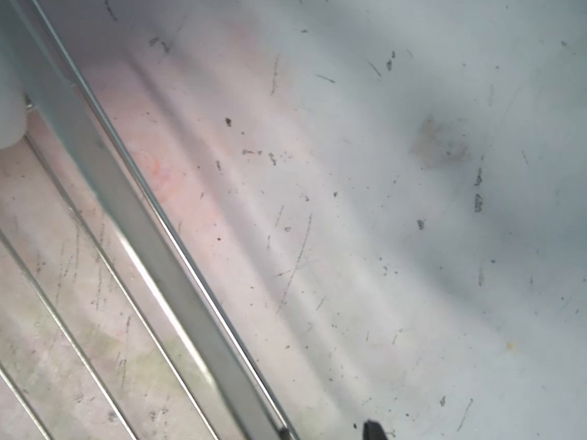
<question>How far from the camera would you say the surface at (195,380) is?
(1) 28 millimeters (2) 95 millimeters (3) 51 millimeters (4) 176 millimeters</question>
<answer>4</answer>
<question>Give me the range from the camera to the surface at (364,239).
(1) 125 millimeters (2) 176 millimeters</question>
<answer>2</answer>
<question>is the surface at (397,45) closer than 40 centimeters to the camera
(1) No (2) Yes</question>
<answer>2</answer>
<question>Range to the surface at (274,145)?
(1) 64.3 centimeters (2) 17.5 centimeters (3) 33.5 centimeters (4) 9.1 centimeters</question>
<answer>2</answer>
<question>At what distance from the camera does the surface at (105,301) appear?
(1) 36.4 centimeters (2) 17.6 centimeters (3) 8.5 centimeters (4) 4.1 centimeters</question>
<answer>2</answer>
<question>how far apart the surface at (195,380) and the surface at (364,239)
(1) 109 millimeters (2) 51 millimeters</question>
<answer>1</answer>
